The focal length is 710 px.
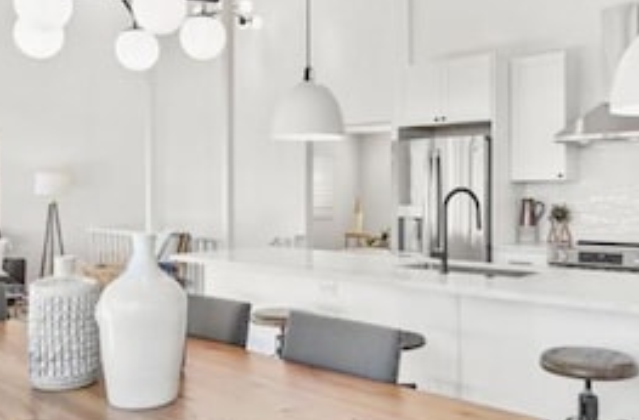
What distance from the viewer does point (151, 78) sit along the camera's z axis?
8920 mm

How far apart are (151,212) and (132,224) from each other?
30cm

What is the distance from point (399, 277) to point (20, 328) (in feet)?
5.31

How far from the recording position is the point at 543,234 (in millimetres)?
5573

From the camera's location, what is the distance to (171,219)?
355 inches

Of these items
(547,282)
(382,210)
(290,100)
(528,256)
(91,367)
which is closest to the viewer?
(91,367)

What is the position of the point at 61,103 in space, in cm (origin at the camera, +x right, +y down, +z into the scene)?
(-297, -124, 827)

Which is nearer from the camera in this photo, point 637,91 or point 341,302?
point 637,91

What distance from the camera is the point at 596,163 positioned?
528 cm

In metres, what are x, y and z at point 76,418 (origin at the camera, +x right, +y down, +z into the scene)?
(-0.59, 0.51, 1.77)

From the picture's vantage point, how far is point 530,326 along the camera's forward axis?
307 cm

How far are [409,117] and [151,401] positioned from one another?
4512 mm

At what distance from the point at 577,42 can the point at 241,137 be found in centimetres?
402

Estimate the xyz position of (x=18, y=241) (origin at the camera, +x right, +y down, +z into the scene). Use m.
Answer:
(-3.32, 0.34, 7.96)

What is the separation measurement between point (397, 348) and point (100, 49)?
749 cm

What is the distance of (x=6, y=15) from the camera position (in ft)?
25.4

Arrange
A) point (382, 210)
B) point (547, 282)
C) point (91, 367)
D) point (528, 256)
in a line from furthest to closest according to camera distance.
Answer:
point (382, 210) > point (528, 256) > point (547, 282) > point (91, 367)

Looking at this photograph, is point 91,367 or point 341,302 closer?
point 91,367

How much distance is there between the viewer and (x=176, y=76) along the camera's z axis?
8.93 metres

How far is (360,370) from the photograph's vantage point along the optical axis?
2161 millimetres

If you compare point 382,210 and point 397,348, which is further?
point 382,210

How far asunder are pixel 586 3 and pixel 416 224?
2.14 m

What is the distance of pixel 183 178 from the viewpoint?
8.85m
